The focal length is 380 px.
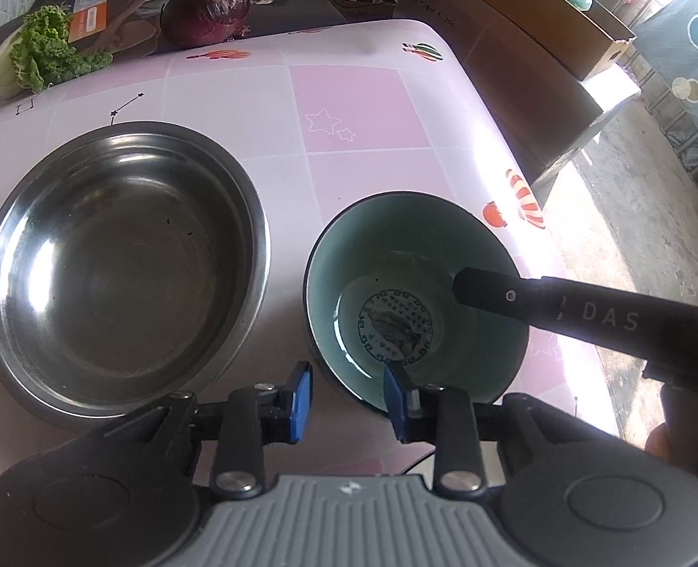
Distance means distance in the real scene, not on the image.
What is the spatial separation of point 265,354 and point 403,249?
8.5cm

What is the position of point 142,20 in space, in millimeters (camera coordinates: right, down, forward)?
(-256, -326, 335)

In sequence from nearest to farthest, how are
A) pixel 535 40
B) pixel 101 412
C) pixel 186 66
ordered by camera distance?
pixel 101 412
pixel 186 66
pixel 535 40

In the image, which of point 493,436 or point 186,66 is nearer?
point 493,436

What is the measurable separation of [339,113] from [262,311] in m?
0.152

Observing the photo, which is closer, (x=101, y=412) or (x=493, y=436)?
(x=493, y=436)

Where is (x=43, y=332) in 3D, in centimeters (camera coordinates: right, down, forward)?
(-15.9, 2.6, 15.0)

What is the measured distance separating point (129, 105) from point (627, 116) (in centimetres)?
190.6

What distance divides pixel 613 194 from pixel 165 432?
4.428 feet

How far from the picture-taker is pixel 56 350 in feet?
0.496

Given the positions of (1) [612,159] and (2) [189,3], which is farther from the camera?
(1) [612,159]

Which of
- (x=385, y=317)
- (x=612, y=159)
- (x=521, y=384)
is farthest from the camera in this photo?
(x=612, y=159)

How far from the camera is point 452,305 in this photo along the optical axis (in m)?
0.179

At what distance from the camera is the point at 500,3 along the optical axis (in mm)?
541

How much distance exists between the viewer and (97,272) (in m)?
0.176

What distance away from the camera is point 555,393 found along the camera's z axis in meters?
0.204

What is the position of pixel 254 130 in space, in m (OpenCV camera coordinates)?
(-0.062, -0.101, 0.232)

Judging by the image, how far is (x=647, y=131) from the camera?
4.256 feet

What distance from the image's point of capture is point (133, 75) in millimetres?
235

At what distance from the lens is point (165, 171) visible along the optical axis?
18.8cm

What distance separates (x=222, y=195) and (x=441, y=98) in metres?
0.203

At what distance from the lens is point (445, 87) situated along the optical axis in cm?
28.6

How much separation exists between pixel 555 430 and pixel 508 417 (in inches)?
0.51
